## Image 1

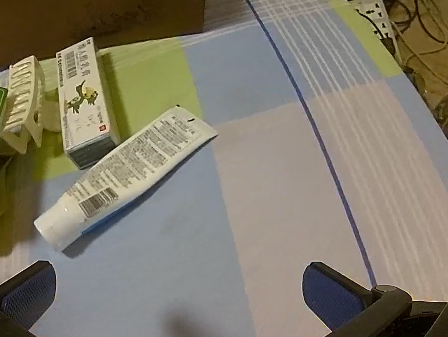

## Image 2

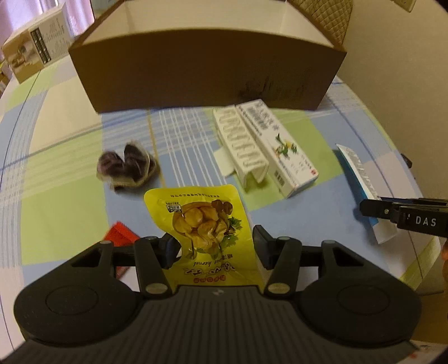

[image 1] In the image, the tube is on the left.
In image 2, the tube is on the right.
